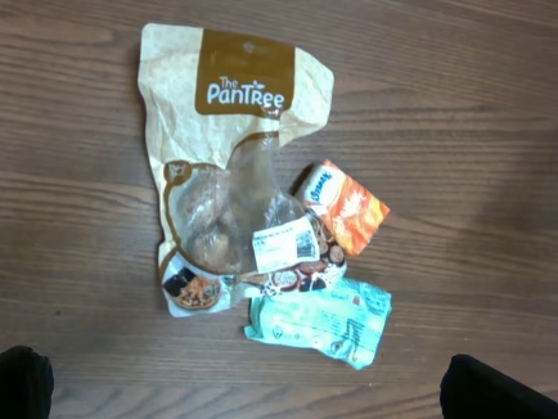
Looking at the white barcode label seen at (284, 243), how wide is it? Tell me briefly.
About 3.1 centimetres, judging by the image.

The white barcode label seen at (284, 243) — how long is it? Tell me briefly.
Probably 4.7 centimetres.

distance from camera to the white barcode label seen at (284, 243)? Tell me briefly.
That's 30.8 centimetres.

